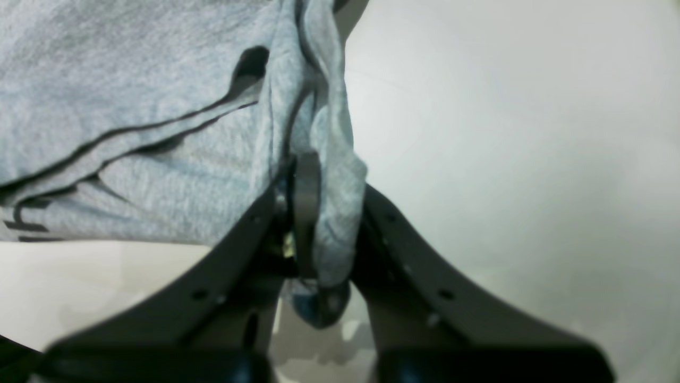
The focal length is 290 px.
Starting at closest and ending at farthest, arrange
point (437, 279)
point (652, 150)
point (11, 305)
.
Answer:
point (437, 279) → point (652, 150) → point (11, 305)

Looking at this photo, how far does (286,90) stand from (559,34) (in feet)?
0.407

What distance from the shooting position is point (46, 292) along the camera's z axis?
175 mm

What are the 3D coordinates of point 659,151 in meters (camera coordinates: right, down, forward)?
(0.144, -0.018, 0.130)

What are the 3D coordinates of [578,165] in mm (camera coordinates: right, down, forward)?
(110, -12, 134)

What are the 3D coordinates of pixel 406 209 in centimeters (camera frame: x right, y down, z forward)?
(3.3, 0.9, 14.7)

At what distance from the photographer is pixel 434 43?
135 mm

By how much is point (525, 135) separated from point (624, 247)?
0.236 ft

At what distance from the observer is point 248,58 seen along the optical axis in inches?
5.39

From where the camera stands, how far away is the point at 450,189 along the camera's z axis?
14.3cm

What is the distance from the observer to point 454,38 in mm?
134

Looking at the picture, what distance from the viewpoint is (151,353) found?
38 millimetres

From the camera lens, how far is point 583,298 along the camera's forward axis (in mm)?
143

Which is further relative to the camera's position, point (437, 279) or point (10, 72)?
point (10, 72)

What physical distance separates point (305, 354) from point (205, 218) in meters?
0.093

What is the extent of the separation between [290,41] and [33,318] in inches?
9.06

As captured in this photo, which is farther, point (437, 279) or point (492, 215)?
point (492, 215)

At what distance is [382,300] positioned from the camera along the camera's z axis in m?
0.080

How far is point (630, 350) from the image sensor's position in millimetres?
143

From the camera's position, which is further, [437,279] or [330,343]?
[330,343]

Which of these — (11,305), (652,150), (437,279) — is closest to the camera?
(437,279)

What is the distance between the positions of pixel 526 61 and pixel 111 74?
20.1 centimetres

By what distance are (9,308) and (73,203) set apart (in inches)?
3.92
